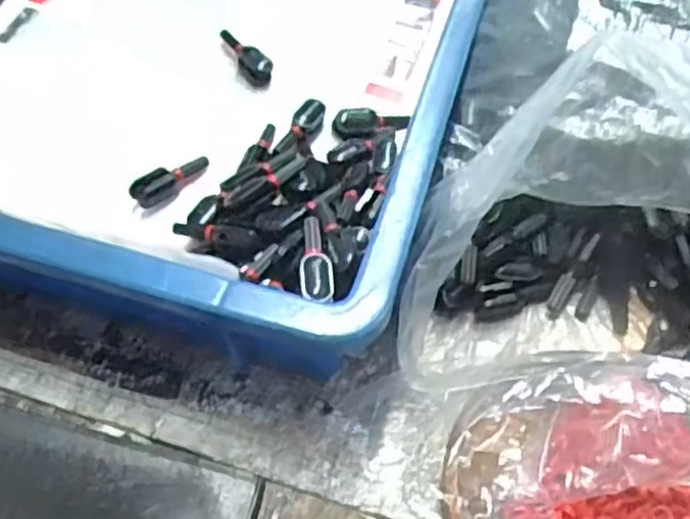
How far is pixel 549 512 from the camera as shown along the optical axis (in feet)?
0.86

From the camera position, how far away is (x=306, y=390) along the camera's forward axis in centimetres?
31.1

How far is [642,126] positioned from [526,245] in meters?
0.07

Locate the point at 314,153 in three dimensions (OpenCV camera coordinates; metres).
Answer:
(-0.015, -0.054, 0.375)

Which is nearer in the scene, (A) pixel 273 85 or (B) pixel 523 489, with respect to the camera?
(B) pixel 523 489

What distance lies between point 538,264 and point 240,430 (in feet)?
0.50

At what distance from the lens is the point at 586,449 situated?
271mm

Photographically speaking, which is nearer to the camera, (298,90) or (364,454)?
(364,454)

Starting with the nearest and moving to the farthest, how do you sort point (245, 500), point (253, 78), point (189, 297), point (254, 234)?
point (189, 297), point (245, 500), point (254, 234), point (253, 78)

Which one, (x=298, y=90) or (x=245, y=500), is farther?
(x=298, y=90)

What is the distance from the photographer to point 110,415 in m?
0.30

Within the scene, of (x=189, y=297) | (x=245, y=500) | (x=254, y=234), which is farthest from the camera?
(x=254, y=234)

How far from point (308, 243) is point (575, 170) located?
114mm

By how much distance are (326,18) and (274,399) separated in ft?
0.78

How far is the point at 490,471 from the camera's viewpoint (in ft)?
0.89

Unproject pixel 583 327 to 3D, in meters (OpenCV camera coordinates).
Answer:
(0.108, 0.031, 0.330)

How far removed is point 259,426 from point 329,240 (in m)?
0.08

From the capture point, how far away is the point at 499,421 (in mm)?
278

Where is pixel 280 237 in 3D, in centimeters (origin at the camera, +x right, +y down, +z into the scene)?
(-2.8, -1.0, 31.8)

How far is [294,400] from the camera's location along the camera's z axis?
0.31 metres

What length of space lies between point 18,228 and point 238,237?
0.297 feet

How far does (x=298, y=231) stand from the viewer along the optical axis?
31.5 centimetres

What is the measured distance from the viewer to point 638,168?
0.33 meters
